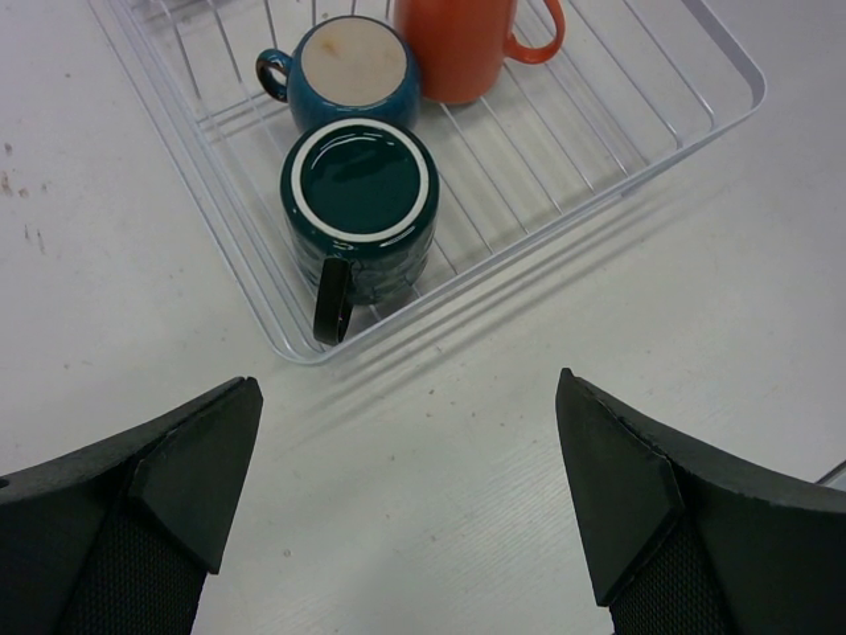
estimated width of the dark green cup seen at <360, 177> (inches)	3
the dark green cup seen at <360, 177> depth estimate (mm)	263
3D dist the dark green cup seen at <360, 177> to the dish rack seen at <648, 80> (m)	0.29
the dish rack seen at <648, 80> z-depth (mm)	417
